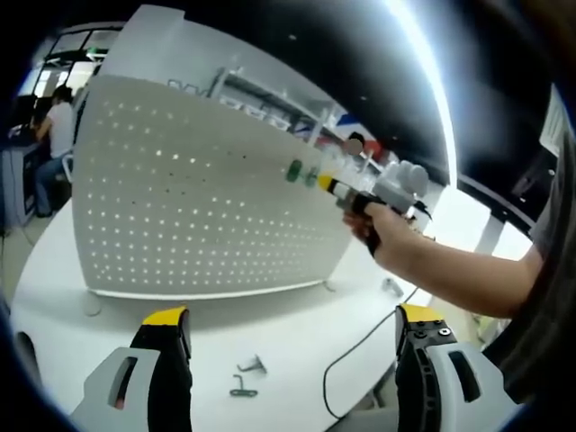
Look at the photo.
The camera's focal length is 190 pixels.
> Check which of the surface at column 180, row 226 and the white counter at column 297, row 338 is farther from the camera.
the white counter at column 297, row 338
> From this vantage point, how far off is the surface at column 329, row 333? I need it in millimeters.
The camera is 419mm from the surface at column 329, row 333.
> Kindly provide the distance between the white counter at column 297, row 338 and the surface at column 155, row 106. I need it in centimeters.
roughly 49.7cm
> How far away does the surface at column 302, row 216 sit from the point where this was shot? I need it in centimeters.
Depth: 42.3cm.
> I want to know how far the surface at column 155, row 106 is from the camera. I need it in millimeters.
The depth is 166mm.
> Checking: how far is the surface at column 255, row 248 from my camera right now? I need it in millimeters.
It's 388mm away.
